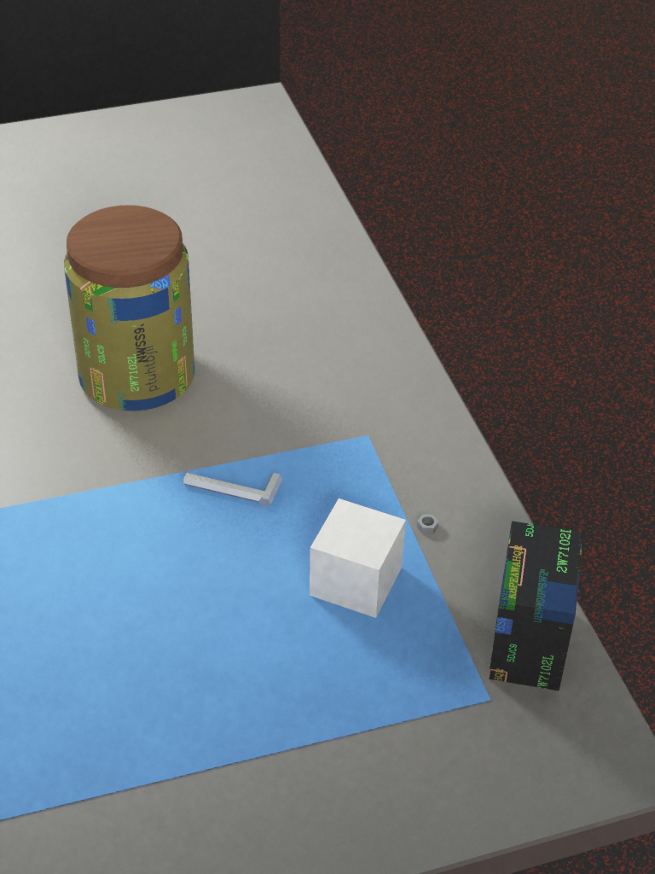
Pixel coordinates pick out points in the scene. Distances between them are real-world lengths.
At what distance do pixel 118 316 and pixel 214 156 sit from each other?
36.5 cm

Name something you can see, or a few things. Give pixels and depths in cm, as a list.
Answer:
- jar (130, 307): 102.8 cm
- nut (427, 520): 102.6 cm

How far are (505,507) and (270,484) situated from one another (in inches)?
6.55

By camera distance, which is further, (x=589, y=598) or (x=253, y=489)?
(x=589, y=598)

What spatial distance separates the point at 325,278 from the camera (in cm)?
122.5

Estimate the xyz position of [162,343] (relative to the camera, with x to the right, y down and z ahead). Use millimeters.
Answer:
(-119, -67, 1061)

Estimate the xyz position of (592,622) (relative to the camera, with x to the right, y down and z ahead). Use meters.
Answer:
(0.323, 0.226, 1.795)

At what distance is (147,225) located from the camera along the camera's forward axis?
105.0cm

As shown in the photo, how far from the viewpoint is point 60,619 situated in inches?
37.77

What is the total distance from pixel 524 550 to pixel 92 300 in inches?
13.84

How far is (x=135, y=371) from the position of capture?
107.0cm

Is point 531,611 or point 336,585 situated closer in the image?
point 531,611

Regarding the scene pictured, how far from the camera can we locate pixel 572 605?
877 millimetres

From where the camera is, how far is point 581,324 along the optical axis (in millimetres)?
2206

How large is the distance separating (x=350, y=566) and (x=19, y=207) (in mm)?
530

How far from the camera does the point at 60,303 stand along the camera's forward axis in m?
1.195

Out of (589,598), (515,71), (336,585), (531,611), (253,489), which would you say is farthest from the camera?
(515,71)

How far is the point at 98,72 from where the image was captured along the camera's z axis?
8.116ft
